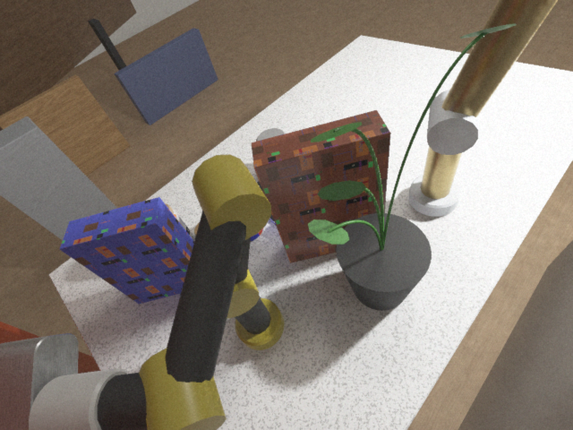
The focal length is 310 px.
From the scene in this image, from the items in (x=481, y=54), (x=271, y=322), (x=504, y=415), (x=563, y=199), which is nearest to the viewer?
(x=481, y=54)

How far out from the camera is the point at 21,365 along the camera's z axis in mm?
307

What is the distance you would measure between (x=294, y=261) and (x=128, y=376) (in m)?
0.382

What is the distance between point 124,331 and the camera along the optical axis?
0.624 meters

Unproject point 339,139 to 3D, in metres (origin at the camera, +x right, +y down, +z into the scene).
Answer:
(0.074, -0.105, 0.434)

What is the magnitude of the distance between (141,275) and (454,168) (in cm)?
60.5

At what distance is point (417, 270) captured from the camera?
0.449 m

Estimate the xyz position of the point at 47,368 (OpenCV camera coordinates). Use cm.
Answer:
(-24.2, 15.6, 31.6)

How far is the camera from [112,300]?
674 millimetres

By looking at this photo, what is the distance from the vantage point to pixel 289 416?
48.0 cm

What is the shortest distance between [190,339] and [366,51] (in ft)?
3.750

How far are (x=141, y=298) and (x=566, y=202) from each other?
6.094 feet

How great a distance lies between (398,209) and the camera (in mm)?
673

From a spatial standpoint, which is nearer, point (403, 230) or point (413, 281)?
point (413, 281)

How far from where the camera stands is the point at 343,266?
1.562 ft

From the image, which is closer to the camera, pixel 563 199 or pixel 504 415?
pixel 504 415

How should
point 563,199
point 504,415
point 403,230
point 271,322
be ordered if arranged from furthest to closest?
point 563,199 → point 504,415 → point 271,322 → point 403,230

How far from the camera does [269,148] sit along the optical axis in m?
0.452

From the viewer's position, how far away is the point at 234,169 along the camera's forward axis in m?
0.314

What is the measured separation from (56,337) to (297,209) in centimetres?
35.0

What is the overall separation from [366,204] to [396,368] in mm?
265

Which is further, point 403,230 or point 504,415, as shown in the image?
point 504,415

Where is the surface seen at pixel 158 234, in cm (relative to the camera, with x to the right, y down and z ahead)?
(-20.4, 3.1, 49.8)
